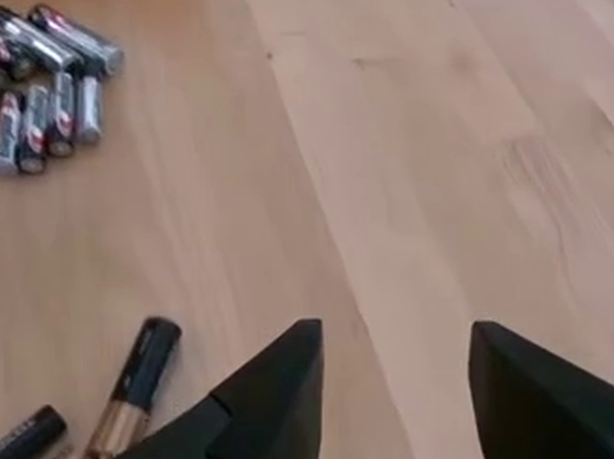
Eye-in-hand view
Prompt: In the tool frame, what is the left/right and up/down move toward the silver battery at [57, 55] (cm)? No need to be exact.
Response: 14 cm to the left, 4 cm up

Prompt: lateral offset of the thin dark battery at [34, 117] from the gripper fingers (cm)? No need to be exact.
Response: 14 cm to the left

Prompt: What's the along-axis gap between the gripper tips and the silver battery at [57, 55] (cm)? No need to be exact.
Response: 19 cm

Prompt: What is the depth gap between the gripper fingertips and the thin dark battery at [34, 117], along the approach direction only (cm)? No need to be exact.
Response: 16 cm

